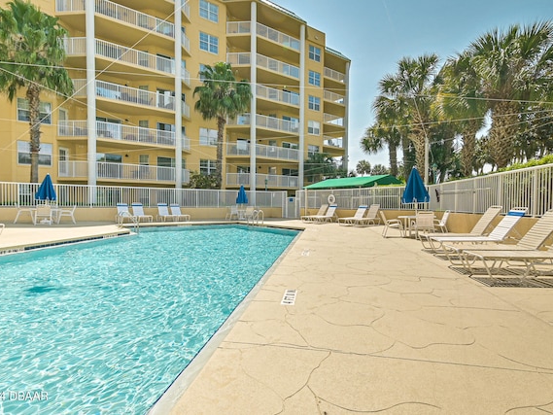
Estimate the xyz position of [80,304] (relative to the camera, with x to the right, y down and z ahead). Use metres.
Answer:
(-2.74, 1.36, 4.43)

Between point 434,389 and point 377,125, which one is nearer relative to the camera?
point 434,389

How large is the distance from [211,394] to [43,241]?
9.03 metres

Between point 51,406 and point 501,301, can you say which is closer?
point 51,406

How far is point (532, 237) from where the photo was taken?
5205 millimetres

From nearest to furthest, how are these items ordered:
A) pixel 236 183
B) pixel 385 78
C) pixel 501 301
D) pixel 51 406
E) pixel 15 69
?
pixel 51 406, pixel 501 301, pixel 15 69, pixel 385 78, pixel 236 183

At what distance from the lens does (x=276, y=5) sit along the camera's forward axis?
25.6m

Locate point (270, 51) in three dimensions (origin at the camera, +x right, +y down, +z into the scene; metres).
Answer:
(-0.50, -13.48, 27.31)

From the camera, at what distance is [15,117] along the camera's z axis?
1912cm

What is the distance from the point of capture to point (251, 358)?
2253 mm

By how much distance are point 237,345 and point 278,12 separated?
28653 mm

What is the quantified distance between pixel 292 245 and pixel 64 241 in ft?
21.9

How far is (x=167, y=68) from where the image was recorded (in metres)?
21.6

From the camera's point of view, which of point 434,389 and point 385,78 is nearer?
point 434,389

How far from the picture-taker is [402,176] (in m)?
31.8

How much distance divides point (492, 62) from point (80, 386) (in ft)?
50.6

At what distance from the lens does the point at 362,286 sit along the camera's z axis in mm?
4191

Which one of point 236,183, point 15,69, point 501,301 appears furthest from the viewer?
point 236,183

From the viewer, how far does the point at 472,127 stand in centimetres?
1571

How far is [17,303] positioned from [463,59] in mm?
17315

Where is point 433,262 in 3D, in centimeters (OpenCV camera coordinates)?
(292, 103, 580)

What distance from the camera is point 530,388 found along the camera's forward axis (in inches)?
73.3

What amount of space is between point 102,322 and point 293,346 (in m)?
2.63
